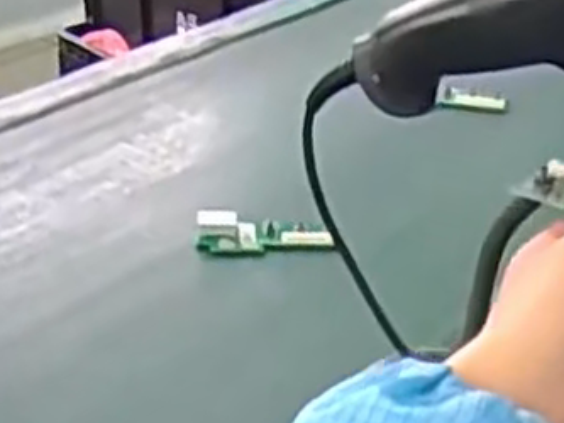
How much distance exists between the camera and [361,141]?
929 millimetres

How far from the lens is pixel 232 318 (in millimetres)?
726

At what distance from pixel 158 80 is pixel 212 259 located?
0.274 m

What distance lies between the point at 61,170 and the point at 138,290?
17.9 centimetres

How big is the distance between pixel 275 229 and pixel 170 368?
0.158 meters

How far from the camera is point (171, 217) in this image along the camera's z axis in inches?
32.79

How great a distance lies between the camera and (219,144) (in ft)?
3.017

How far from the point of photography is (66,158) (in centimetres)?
90.8

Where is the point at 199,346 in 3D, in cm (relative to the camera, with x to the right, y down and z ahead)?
(-4.8, 7.8, 69.9)

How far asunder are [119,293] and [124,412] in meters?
0.118

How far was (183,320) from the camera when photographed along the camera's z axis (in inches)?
28.37

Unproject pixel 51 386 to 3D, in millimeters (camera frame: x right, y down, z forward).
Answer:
(-126, 96, 654)

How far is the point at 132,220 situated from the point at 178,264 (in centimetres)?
6.7

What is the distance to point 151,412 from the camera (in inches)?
25.31

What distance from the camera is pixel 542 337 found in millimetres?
379

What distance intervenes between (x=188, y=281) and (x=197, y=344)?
0.227 ft

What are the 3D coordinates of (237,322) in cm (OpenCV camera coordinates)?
(-2.7, 6.7, 72.3)

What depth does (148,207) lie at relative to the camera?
84.9cm
